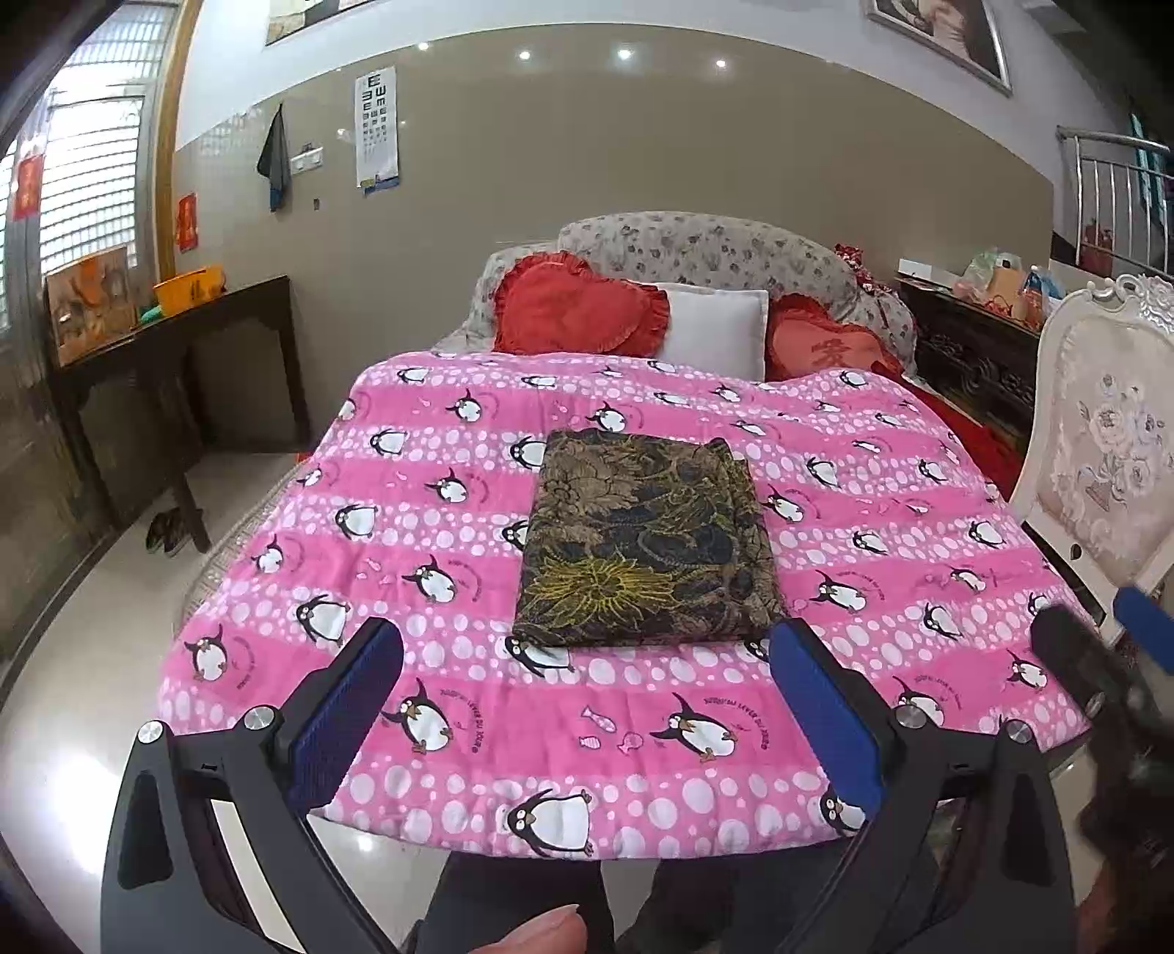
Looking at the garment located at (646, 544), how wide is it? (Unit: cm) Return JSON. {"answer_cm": 22.2}
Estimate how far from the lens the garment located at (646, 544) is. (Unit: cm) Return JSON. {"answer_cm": 37.9}
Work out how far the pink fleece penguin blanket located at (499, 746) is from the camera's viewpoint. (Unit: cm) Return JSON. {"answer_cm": 25.8}
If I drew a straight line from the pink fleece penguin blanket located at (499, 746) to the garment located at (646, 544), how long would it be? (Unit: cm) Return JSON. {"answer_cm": 20.2}
